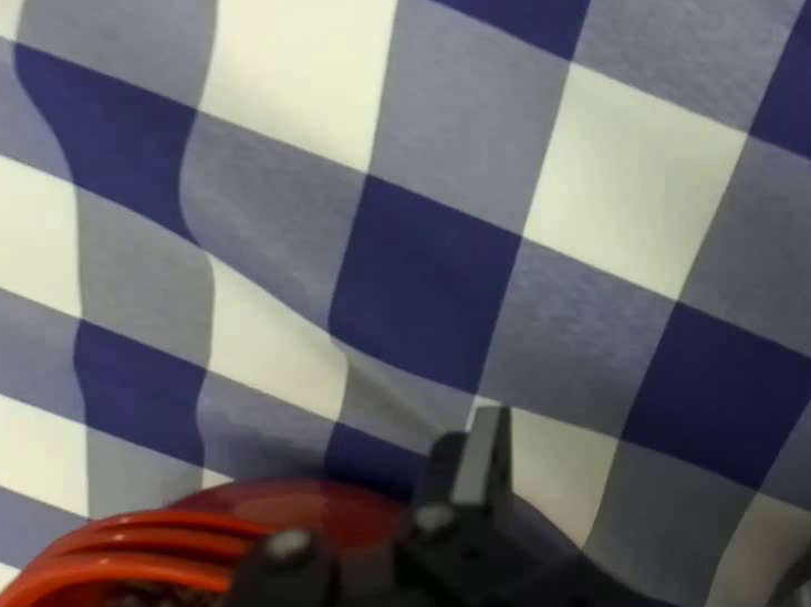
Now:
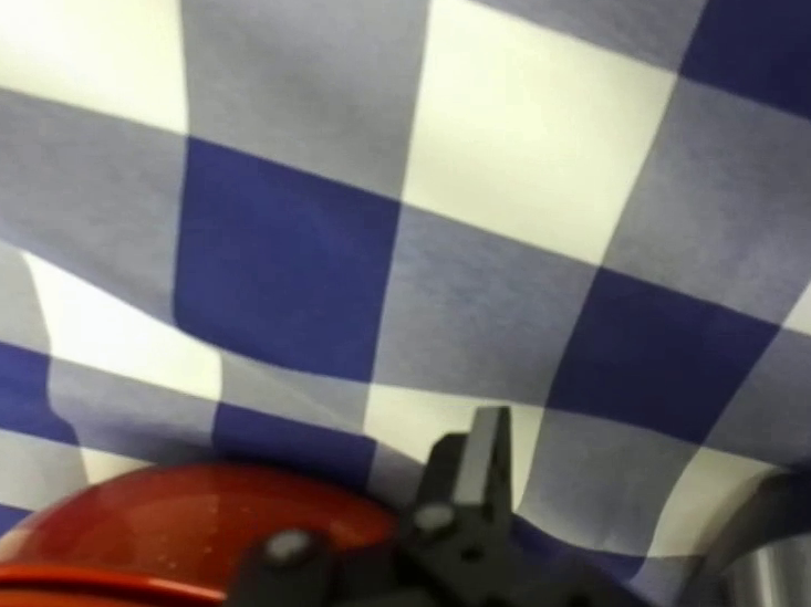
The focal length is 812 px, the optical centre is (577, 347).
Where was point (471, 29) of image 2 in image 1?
[596, 95]
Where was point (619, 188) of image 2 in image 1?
[697, 229]
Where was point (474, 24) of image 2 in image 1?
[598, 91]
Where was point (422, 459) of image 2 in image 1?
hidden
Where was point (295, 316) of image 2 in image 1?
[421, 333]
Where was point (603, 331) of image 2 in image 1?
[675, 363]
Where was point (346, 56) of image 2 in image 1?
[500, 115]
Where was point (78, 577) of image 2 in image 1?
[216, 519]
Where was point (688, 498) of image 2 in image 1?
[742, 548]
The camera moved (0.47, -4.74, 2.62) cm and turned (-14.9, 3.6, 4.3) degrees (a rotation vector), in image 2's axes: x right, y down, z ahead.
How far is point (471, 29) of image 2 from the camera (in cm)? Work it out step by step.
Same point in image 1: (596, 95)
Lens distortion: small
Without the rotation = (596, 95) rotated by (14.9, -3.6, -4.3) degrees = (514, -162)
Parallax in y = -162 - 29 = -191 px
Pixels from centre = -162 - 347 = -509 px
Depth = (focal length * move down - pixels from centre * move ahead) / parallax = (812 * (-4.74) - (-509) * 2.62) / (-191) = (-3848.88 - (-1333.58)) / (-191) = -2515.3 / (-191) = 13.2 cm
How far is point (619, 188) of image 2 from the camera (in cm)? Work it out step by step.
Same point in image 1: (697, 229)
Lens distortion: small
Without the rotation = (697, 229) rotated by (14.9, -3.6, -4.3) degrees = (634, -6)
Parallax in y = -6 - 188 = -194 px
Pixels from centre = -6 - 347 = -353 px
Depth = (focal length * move down - pixels from centre * move ahead) / parallax = (812 * (-4.74) - (-353) * 2.62) / (-194) = (-3848.88 - (-924.86)) / (-194) = -2924.02 / (-194) = 15.1 cm
